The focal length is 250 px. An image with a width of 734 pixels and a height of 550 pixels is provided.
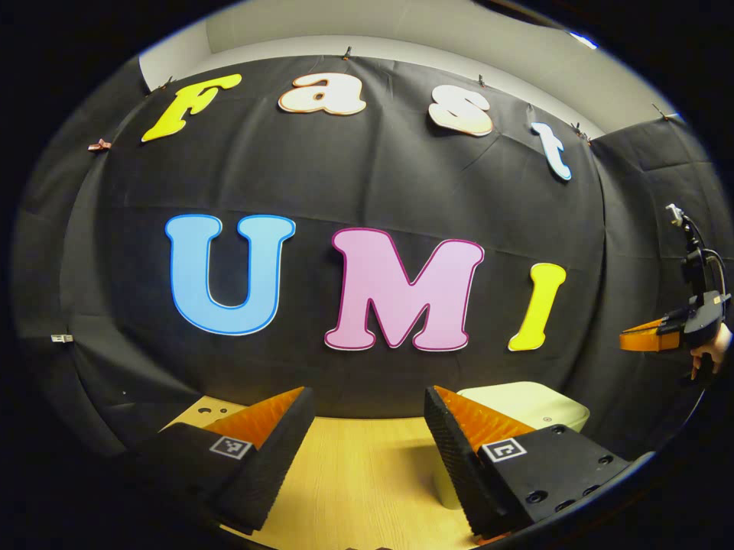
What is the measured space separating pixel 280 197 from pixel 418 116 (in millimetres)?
442

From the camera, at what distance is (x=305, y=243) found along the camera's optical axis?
20.54 inches

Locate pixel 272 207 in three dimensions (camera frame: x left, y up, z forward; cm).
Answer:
(21.4, 17.6, 50.9)

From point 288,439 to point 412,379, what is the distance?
0.566 meters

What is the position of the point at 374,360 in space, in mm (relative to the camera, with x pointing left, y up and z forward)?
(-18, -235, 564)

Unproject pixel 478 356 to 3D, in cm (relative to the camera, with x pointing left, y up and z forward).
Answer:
(-29.8, -24.5, 57.4)

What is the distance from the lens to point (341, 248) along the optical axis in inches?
20.58

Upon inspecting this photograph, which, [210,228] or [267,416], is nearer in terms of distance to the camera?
[267,416]

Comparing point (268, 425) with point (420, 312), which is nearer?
point (268, 425)

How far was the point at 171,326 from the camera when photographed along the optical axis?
0.484 m

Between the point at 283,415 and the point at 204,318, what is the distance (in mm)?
533

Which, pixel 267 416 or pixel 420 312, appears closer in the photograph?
pixel 267 416

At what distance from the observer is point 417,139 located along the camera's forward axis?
52.2 cm

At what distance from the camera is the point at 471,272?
544mm

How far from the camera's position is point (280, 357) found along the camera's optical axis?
543 mm

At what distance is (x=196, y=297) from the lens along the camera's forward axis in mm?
483

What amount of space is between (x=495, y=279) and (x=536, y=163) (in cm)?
44.7

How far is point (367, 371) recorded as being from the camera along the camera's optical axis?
569 mm

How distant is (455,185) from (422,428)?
0.769m

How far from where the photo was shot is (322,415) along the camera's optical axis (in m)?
0.602

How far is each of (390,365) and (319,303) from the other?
9.74 inches
